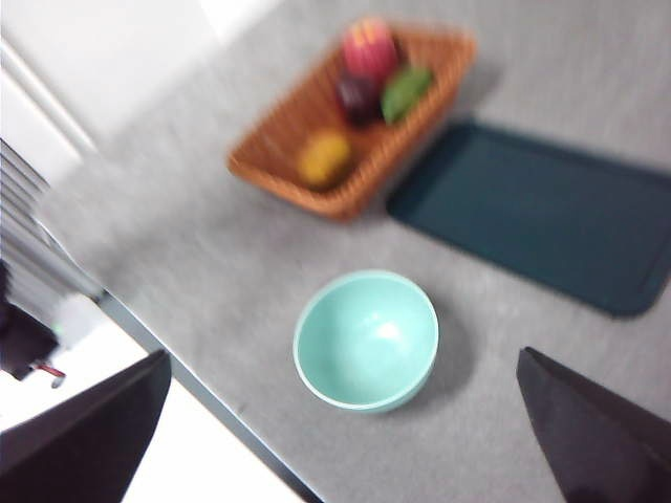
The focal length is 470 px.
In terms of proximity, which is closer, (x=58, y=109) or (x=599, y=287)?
(x=599, y=287)

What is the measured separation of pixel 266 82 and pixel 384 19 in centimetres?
21.5

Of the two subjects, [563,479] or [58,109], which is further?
[58,109]

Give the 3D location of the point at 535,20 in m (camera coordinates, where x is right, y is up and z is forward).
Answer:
(0.262, 0.315, 0.651)

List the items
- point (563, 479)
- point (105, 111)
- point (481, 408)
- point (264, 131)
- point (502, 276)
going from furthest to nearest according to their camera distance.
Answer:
point (105, 111) > point (264, 131) > point (502, 276) > point (481, 408) > point (563, 479)

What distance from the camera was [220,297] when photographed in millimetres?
518

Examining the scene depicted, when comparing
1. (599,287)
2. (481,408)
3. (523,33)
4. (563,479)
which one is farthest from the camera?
(523,33)

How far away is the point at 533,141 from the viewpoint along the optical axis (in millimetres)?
519

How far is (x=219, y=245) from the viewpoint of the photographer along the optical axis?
0.566 metres

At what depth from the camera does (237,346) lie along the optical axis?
0.474 m

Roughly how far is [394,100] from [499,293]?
0.258 metres

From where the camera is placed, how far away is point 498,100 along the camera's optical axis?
0.579m

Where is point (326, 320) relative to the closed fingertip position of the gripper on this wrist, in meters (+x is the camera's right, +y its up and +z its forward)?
(-0.017, -0.034, 0.307)

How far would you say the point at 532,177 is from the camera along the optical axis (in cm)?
49.1

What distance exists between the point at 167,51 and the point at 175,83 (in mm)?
695

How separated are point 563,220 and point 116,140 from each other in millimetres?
680

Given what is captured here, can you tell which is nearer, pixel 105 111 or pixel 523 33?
pixel 523 33

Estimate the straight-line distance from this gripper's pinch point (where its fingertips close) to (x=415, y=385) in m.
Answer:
0.234

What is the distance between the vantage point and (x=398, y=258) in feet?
1.587

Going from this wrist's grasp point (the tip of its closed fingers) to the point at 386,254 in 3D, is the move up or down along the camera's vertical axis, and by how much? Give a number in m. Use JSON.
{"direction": "up", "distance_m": 0.026}

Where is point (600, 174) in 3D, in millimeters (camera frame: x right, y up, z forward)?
(253, 75, 469)

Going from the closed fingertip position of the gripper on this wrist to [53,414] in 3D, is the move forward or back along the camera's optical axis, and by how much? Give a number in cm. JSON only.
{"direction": "back", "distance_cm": 3.5}

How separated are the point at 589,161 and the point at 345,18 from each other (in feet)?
1.646

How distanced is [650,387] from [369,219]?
29.7cm

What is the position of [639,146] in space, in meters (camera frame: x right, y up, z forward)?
(0.298, 0.105, 0.480)

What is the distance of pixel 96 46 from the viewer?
4.258 ft

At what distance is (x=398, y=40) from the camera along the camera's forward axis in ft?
2.041
